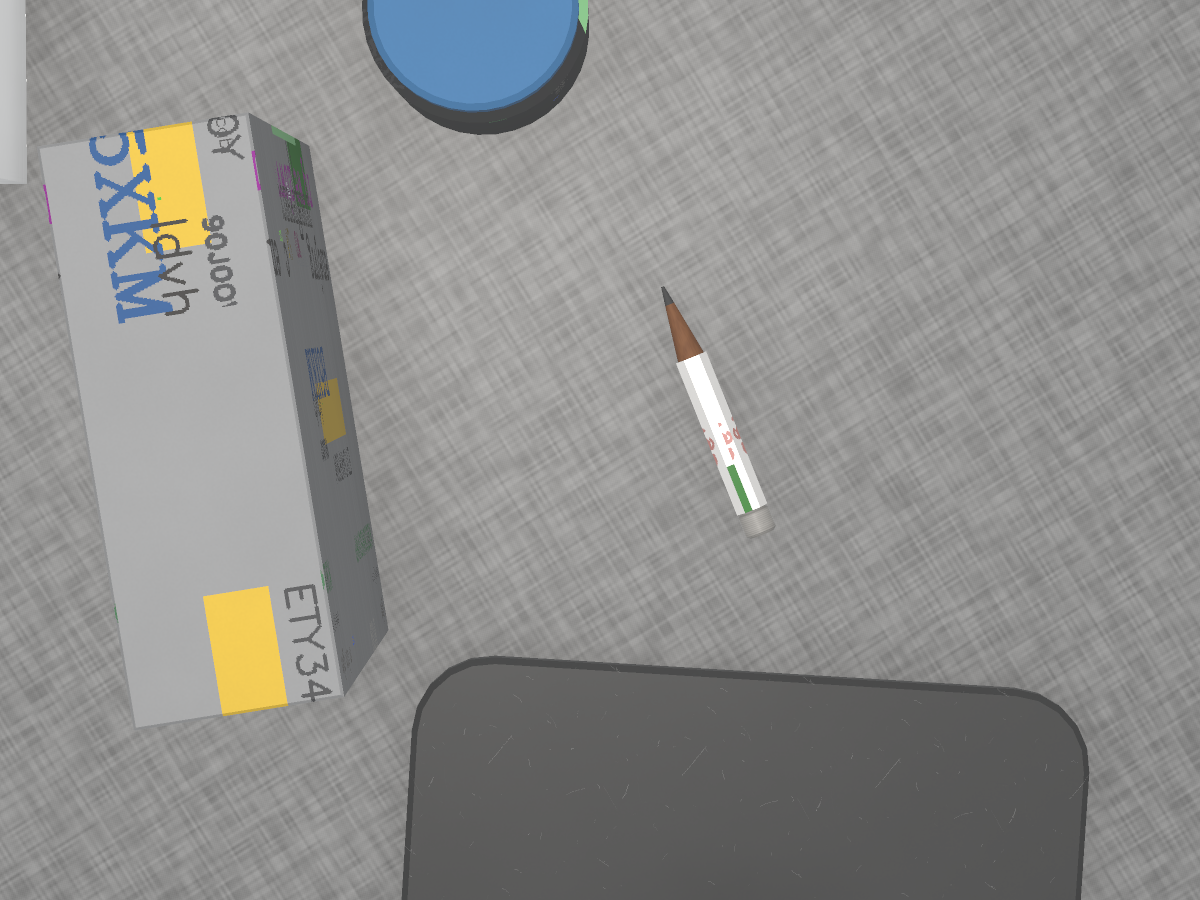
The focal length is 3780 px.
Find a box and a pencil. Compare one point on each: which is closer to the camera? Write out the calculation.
Box: pixel (215, 416), depth ≈ 101.7 cm
Pencil: pixel (719, 427), depth ≈ 122.0 cm
Compare the depths: 101.7 < 122.0
Closer: box
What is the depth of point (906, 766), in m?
1.224
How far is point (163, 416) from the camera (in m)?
1.017
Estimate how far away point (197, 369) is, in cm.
101.7
